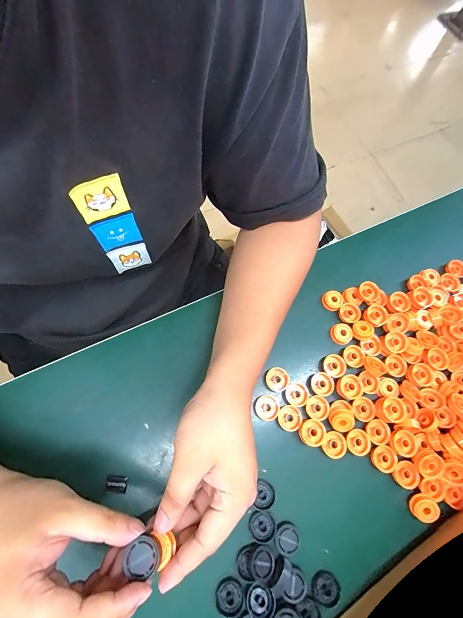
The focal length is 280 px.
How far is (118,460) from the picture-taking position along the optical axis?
0.942 feet

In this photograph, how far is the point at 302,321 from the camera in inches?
14.13

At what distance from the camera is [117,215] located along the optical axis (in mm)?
230

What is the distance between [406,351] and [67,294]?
15.22 inches

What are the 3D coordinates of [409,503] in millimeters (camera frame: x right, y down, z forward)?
(183, 200, 293)

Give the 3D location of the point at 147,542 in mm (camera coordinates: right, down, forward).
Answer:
(-60, 166, 202)

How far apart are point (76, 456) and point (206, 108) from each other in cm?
32.2

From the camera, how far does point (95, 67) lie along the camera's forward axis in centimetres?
14.4

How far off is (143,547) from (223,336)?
170mm

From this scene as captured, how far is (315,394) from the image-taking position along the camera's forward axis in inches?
12.42

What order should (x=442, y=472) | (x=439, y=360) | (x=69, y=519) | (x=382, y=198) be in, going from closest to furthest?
1. (x=69, y=519)
2. (x=442, y=472)
3. (x=439, y=360)
4. (x=382, y=198)

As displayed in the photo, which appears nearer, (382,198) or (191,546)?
(191,546)

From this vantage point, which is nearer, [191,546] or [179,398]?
[191,546]

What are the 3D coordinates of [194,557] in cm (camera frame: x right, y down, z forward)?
(-2.6, 17.2, 19.6)

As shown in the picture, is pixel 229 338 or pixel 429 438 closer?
pixel 229 338

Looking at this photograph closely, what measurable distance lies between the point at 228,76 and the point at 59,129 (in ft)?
0.327

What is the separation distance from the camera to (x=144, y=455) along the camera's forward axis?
0.290 m

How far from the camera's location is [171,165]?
0.665 ft

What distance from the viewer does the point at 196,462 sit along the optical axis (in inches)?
8.15

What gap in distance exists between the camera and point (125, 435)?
295 millimetres

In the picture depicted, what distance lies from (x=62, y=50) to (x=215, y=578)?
39.8 centimetres

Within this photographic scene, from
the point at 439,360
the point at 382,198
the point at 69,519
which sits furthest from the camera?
the point at 382,198

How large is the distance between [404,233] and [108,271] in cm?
39.7
